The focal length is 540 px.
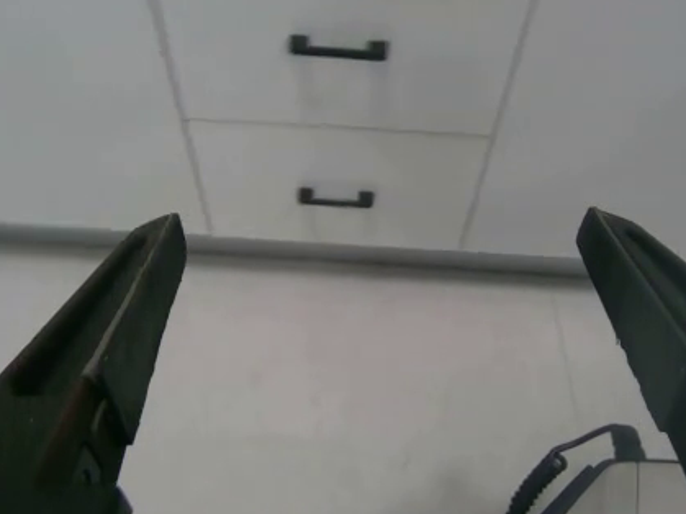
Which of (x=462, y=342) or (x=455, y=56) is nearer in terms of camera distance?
(x=455, y=56)

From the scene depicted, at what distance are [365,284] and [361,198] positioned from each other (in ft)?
0.683

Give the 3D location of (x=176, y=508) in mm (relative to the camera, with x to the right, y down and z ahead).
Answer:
(-210, 316, 667)

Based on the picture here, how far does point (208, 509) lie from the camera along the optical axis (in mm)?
667

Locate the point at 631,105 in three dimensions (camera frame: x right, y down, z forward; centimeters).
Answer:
(32.5, -17.1, 59.7)

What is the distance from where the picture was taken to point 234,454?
0.709 meters

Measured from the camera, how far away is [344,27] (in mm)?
541

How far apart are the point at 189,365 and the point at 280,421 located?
0.529 ft

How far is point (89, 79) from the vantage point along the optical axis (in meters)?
0.611

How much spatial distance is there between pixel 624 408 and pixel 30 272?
0.950m

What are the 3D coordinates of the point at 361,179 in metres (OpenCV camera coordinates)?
(0.023, -0.102, 0.707)

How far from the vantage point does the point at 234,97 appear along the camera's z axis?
617mm

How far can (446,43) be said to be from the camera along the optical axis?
0.548m

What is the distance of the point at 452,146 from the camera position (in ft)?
2.147

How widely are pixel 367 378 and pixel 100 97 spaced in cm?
51.4

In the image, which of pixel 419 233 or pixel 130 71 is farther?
pixel 419 233

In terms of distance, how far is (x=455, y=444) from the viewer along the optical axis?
733mm

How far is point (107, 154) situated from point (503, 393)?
646mm

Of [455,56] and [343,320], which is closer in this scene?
[455,56]

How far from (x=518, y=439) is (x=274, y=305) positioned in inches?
16.20

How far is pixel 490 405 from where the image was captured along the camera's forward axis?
771 mm
